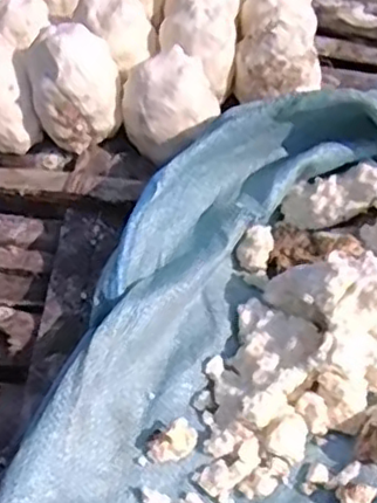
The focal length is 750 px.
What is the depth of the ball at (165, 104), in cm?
68.2
